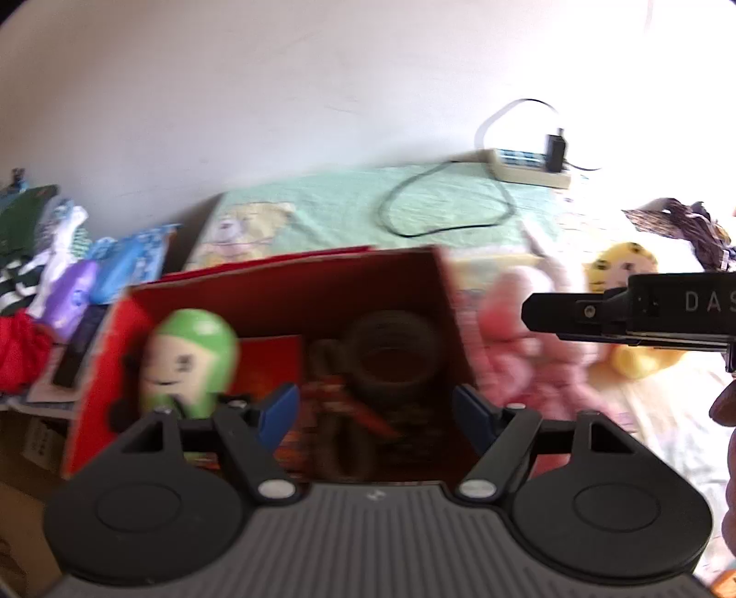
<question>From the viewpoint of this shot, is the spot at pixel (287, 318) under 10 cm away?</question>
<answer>no</answer>
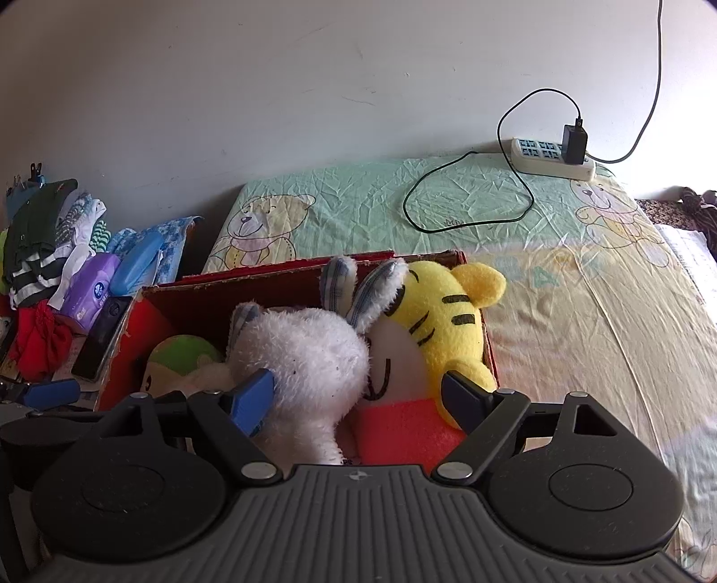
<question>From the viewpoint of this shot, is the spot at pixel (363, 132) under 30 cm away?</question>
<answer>no</answer>
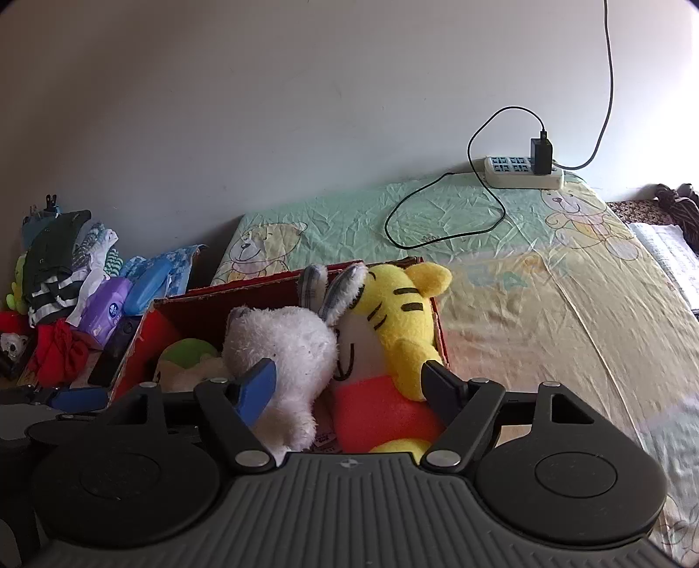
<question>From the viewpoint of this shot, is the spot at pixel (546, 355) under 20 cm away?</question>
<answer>no</answer>
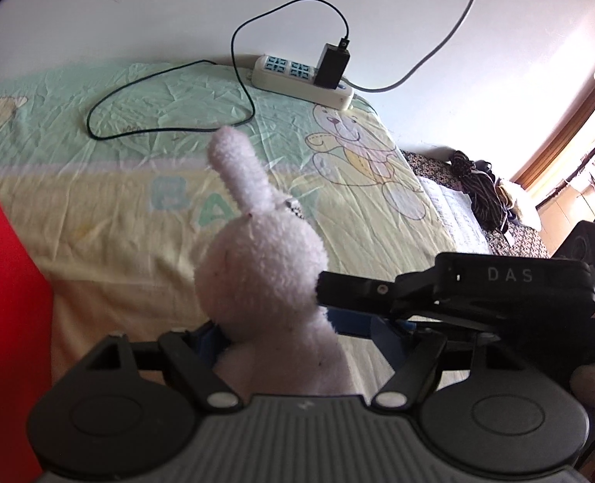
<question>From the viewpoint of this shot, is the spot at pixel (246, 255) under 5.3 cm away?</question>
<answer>no</answer>
